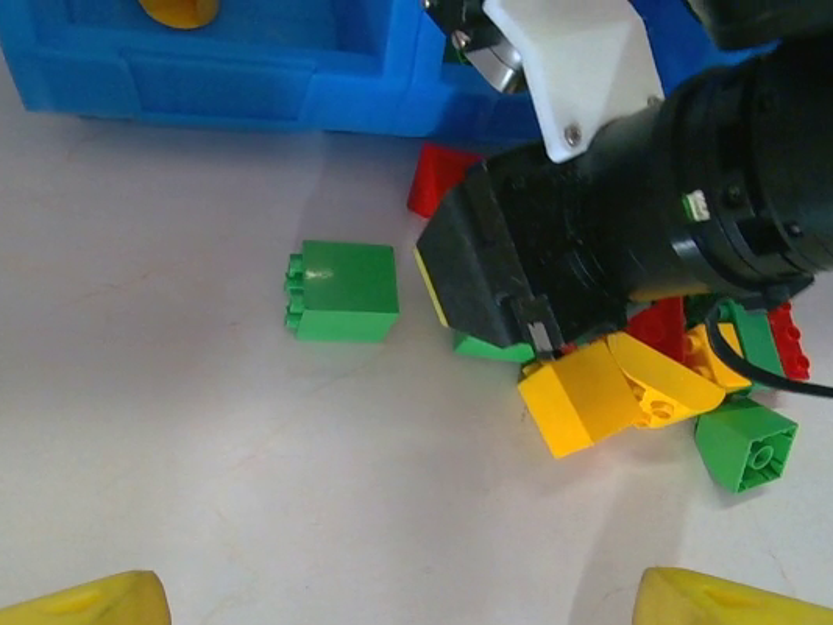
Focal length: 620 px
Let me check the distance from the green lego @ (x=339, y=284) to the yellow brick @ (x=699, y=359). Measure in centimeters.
17.3 cm
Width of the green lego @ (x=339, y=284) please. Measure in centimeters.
4.5 cm
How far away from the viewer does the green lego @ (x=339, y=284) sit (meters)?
0.244 m
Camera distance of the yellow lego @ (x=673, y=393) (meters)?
0.270 m
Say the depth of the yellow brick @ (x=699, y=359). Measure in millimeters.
286 mm
